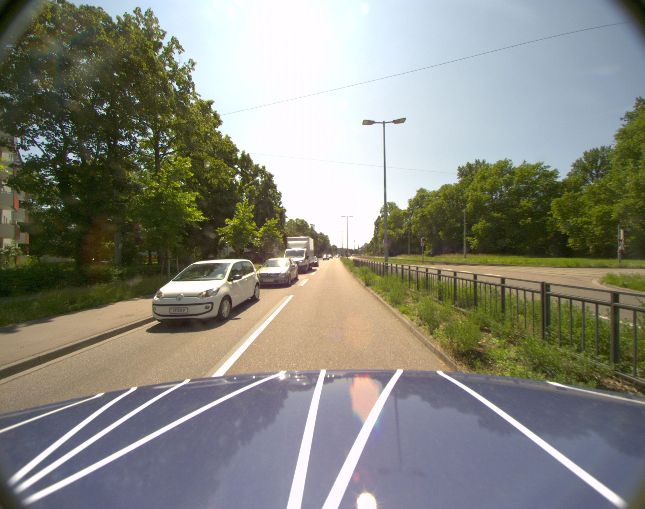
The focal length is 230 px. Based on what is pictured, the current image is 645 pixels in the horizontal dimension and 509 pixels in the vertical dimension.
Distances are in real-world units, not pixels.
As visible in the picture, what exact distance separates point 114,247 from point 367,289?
666 inches

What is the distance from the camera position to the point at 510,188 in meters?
57.7

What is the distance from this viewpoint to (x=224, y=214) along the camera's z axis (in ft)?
79.0

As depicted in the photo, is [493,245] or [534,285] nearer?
[534,285]

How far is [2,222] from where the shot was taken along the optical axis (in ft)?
66.3

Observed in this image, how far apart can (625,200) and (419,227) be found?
38995 millimetres

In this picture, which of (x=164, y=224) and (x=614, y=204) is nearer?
(x=164, y=224)

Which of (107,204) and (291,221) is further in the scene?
(291,221)

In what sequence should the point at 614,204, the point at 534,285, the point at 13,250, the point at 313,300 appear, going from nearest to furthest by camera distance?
the point at 313,300 < the point at 534,285 < the point at 13,250 < the point at 614,204

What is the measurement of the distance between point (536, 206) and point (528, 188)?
20.4ft

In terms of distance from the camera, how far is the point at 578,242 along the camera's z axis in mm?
37433

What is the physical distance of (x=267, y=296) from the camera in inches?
371

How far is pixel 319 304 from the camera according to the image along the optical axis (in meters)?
7.50

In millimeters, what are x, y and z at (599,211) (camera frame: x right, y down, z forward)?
(38621, -6442, 31755)

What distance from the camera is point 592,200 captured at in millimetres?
33869

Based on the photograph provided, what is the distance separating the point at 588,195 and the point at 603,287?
38.4 meters

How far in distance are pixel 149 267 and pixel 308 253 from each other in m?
12.0

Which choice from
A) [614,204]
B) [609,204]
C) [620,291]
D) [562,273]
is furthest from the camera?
[609,204]

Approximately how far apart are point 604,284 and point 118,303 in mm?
19348

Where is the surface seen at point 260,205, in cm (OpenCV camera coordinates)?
(-1006, -823, 3623)

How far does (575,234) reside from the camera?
1380 inches

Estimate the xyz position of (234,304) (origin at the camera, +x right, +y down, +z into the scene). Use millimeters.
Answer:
(-2376, 1260, 6013)

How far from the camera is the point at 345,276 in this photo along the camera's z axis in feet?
53.8
